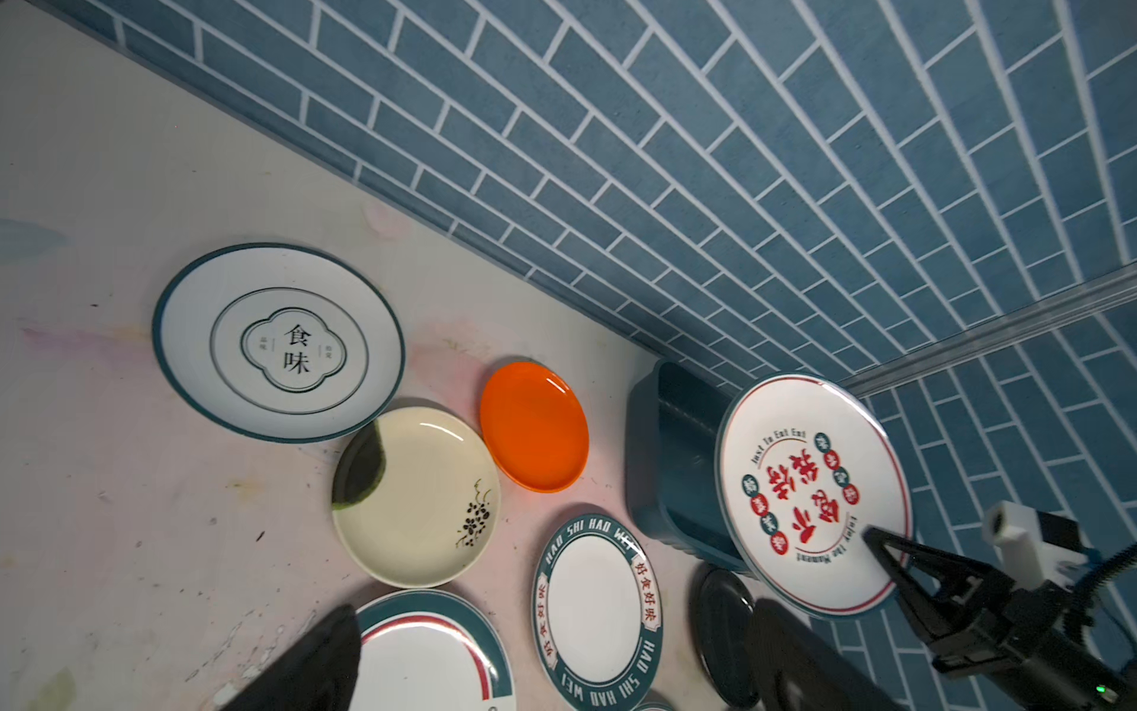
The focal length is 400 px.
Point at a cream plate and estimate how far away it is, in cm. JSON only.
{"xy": [416, 522], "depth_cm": 36.6}
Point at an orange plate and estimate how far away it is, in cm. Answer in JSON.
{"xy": [535, 425], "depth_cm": 48.1}
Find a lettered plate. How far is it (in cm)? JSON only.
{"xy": [811, 482], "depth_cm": 35.3}
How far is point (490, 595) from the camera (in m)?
0.383
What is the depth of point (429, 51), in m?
0.375
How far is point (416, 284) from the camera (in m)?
0.462
